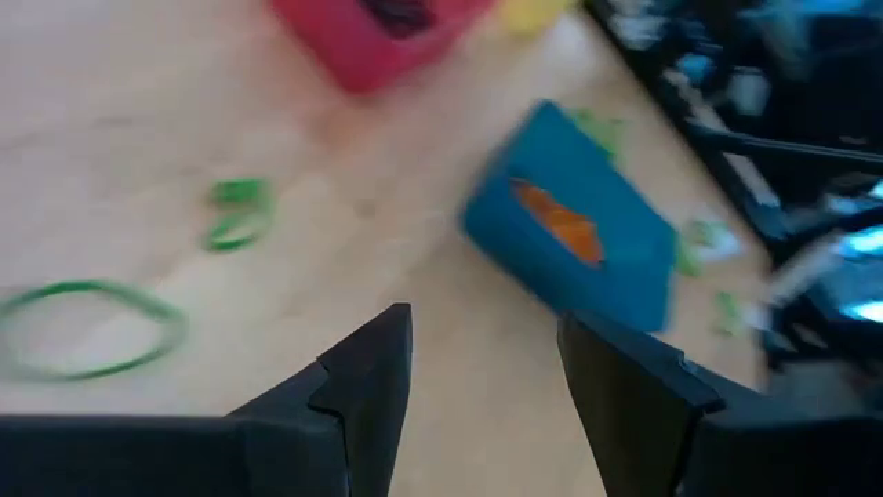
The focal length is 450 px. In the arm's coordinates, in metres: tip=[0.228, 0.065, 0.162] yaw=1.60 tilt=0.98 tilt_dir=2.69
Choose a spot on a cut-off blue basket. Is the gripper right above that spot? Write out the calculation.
Cut-off blue basket: pixel (549, 156)
Going straight down, the gripper lands at: (282, 411)
Error right in the image ~ 0.190 m
Error up in the image ~ 0.232 m
Image right, in the arm's axes = (cos(yaw), sin(yaw)) = (cos(1.60), sin(1.60)) = (-0.029, 1.000)
Image up, in the arm's axes = (-sin(yaw), cos(yaw)) = (-1.000, -0.029)
Move = error right * image right + error up * image up = 0.190 * (-0.029, 1.000) + 0.232 * (-1.000, -0.029) = (-0.238, 0.183) m
Target = tip + move = (0.228, 0.065) + (-0.238, 0.183) = (-0.010, 0.248) m
Distance to move = sqrt((-0.238)**2 + 0.183**2) = 0.300 m
Lined up (within 0.02 m)? 0.300 >= 0.02, so no
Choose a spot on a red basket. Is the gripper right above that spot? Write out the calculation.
Red basket: pixel (366, 57)
Going straight down, the gripper lands at: (282, 411)
Error right in the image ~ 0.004 m
Error up in the image ~ 0.223 m
Image right, in the arm's axes = (cos(yaw), sin(yaw)) = (cos(1.60), sin(1.60)) = (-0.029, 1.000)
Image up, in the arm's axes = (-sin(yaw), cos(yaw)) = (-1.000, -0.029)
Move = error right * image right + error up * image up = 0.004 * (-0.029, 1.000) + 0.223 * (-1.000, -0.029) = (-0.223, -0.002) m
Target = tip + move = (0.228, 0.065) + (-0.223, -0.002) = (0.005, 0.063) m
Distance to move = sqrt((-0.223)**2 + (-0.002)**2) = 0.223 m
Lined up (within 0.02 m)? 0.223 >= 0.02, so no
